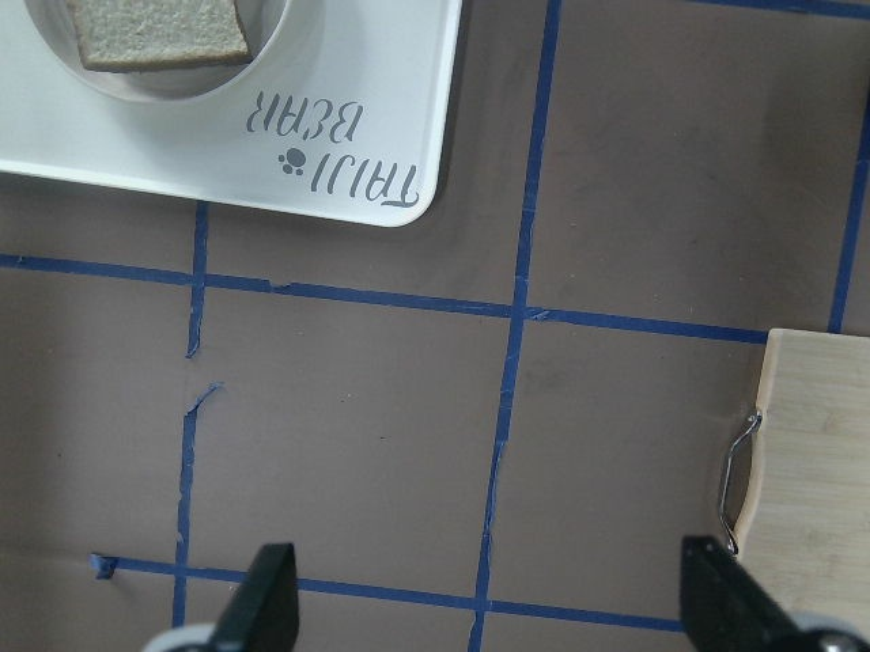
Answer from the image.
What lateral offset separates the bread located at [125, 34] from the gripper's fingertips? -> left 22.4 cm
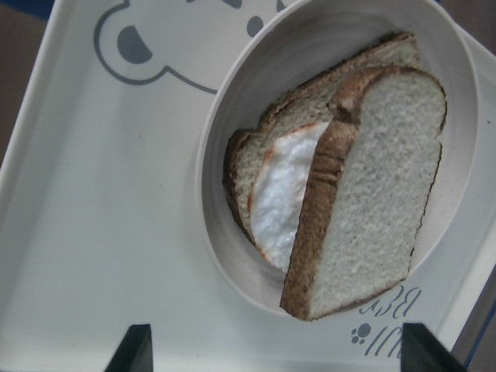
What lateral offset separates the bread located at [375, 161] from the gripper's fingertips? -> right 5.5 cm
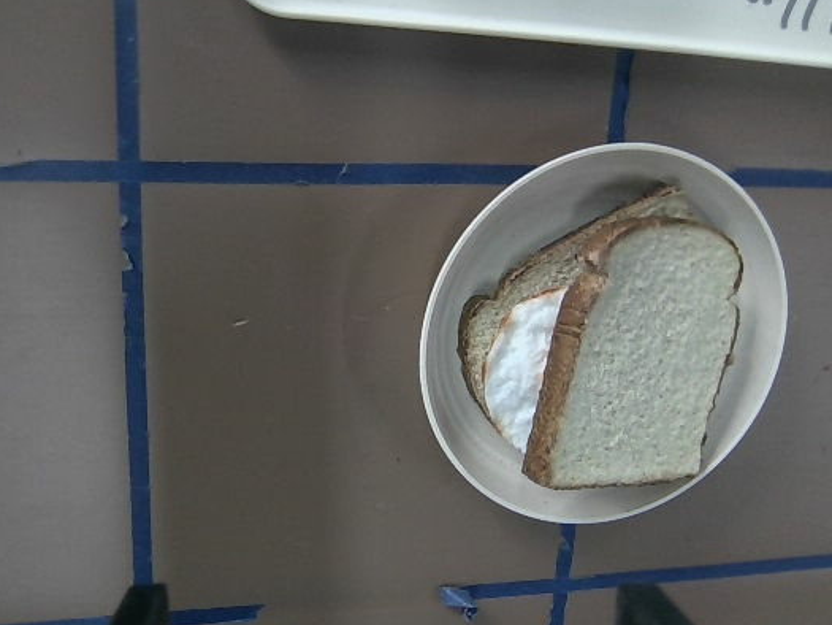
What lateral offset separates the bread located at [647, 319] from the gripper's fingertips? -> right 14.0 cm
